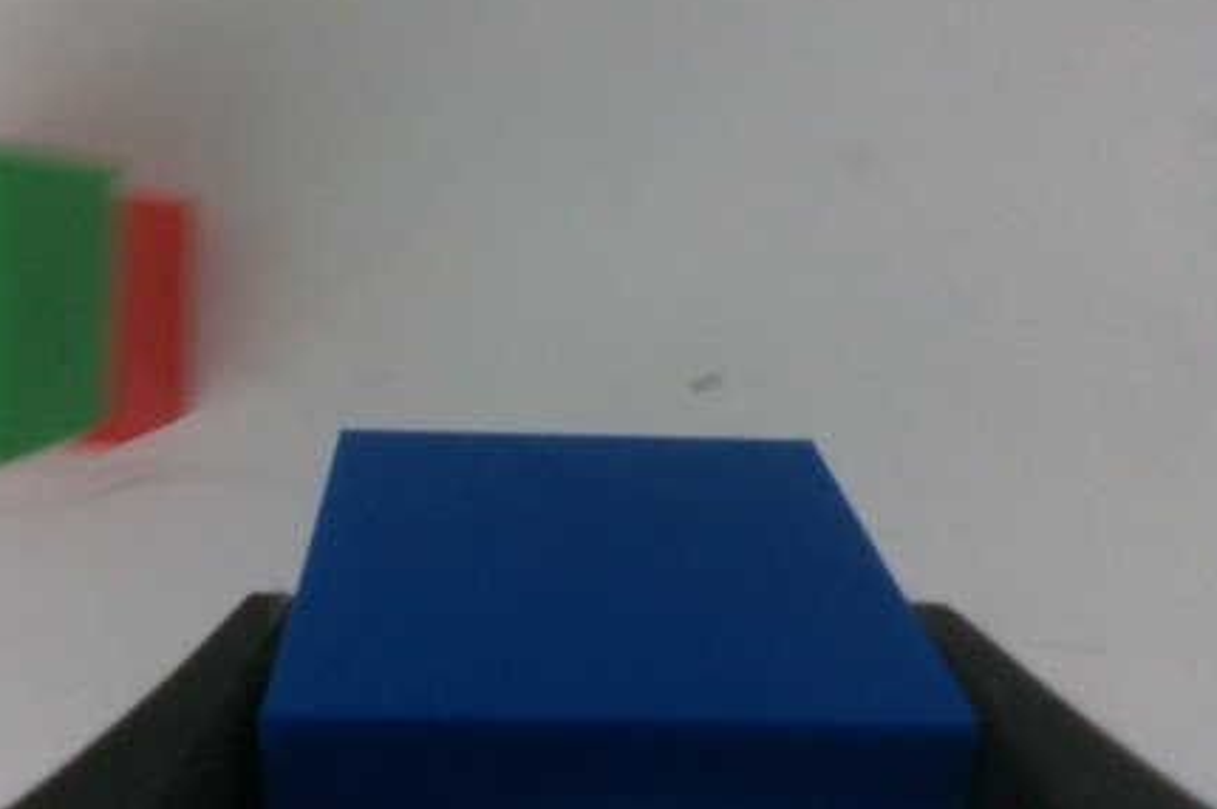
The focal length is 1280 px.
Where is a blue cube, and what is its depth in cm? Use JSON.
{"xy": [609, 674], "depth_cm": 10.4}
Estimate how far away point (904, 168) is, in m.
0.28
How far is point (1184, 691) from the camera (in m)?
0.29
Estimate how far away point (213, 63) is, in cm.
28.1
